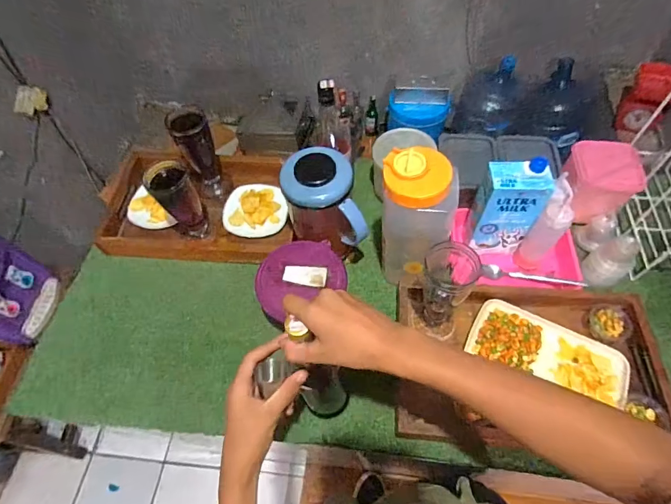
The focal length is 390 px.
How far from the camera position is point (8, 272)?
1.256m

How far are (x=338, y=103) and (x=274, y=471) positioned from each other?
1.690 metres

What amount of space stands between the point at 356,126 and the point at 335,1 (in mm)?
573

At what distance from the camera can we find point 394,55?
1.823 m

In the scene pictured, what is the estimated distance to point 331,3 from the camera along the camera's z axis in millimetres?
1740

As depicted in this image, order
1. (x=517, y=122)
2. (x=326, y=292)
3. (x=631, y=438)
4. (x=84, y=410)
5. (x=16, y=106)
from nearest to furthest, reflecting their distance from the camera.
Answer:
(x=631, y=438), (x=326, y=292), (x=84, y=410), (x=16, y=106), (x=517, y=122)

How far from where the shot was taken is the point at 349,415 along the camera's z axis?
2.097 feet

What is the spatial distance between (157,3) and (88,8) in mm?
297

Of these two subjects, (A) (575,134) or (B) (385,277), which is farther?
(A) (575,134)

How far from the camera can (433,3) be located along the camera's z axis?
165.5cm

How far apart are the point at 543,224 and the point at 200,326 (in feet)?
2.105

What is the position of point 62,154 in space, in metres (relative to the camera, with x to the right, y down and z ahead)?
(-1.271, -0.452, 1.828)

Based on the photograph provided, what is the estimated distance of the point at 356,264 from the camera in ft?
2.621

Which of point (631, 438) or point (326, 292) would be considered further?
point (326, 292)

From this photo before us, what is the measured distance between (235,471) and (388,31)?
186.7cm

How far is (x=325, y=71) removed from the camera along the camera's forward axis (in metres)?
1.922

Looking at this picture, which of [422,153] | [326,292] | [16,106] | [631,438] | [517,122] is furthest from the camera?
[517,122]

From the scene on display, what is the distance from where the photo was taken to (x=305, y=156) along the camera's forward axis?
0.638 metres

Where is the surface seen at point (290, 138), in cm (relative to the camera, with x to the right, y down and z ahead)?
(-20.6, -51.9, 179.8)

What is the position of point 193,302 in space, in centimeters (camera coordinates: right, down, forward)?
(-27.6, 9.7, 76.4)

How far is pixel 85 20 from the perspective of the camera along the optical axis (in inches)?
69.64

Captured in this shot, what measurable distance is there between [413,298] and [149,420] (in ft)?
1.608
